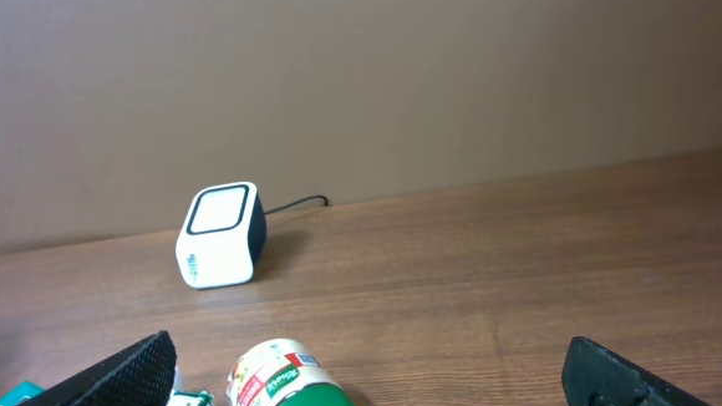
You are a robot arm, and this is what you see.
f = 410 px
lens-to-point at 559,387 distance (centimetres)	28.4
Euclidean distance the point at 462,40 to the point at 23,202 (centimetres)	75.3
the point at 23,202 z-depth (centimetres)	68.6
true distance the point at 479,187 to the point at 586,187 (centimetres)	14.7
